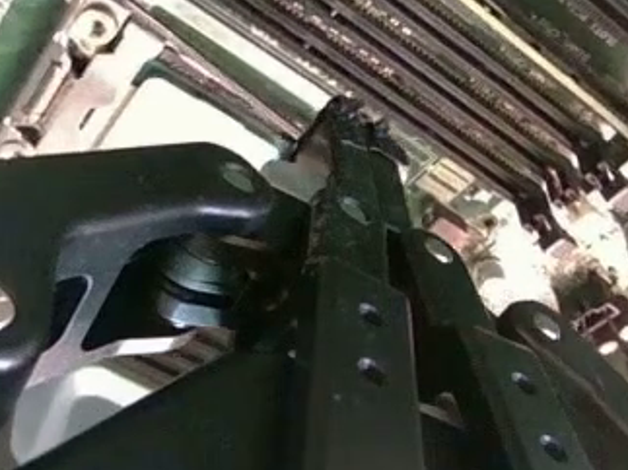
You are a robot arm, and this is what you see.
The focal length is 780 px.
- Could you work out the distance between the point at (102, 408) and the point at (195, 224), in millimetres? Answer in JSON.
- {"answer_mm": 172}
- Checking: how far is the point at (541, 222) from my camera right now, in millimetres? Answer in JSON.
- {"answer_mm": 194}
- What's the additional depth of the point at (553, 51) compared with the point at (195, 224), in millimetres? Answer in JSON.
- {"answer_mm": 77}
